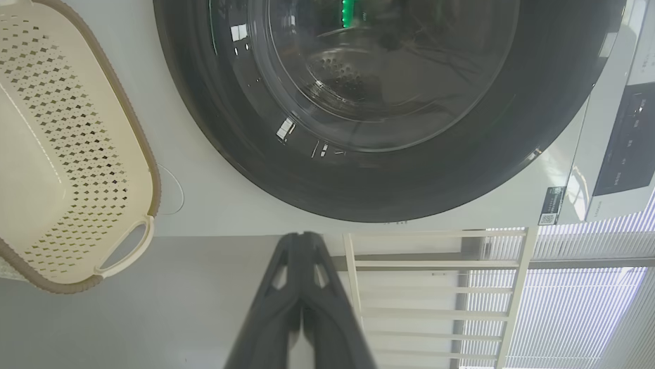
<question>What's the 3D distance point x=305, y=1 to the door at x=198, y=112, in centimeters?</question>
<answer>18.3 cm</answer>
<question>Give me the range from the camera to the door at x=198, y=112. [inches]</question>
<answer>15.9 in</answer>
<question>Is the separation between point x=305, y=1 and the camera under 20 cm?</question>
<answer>No</answer>
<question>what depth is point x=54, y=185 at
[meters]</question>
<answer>0.452 m</answer>
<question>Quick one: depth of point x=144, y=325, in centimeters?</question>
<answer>59.8 cm</answer>
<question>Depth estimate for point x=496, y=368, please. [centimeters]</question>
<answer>189.2 cm</answer>
